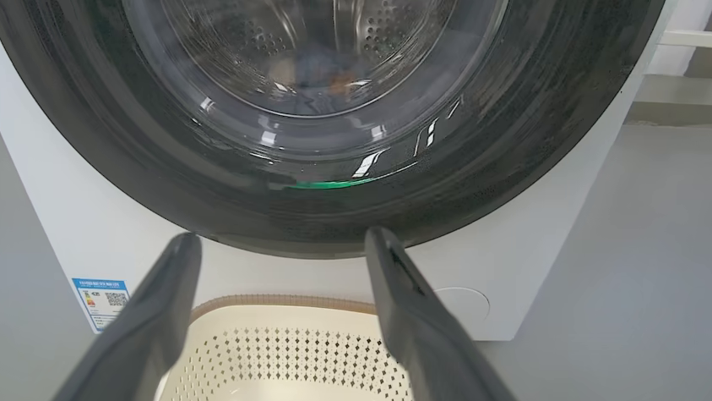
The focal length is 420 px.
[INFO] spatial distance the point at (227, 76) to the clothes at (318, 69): 0.081 m
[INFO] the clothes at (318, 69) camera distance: 0.350 m
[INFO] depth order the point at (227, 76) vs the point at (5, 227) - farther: the point at (5, 227)
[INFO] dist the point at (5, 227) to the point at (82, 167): 0.493 m
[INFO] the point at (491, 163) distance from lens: 0.357 m
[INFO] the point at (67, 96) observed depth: 0.291 m
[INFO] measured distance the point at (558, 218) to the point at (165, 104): 0.399 m
